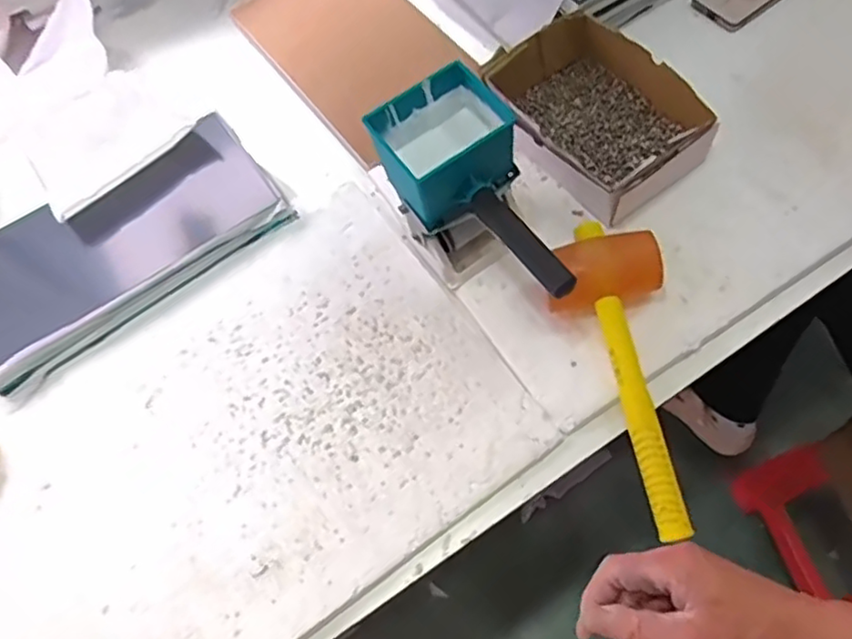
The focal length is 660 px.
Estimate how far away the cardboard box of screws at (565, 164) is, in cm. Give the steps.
Opposite edges: (526, 39), (672, 185)
True size ≈ 23.9 cm
Size in the image = √((672 - 526)² + (185 - 39)²) = 206 px
Depth = focal length · true size / size in the image = 660 · 23.9 / 206 = 76.6 cm
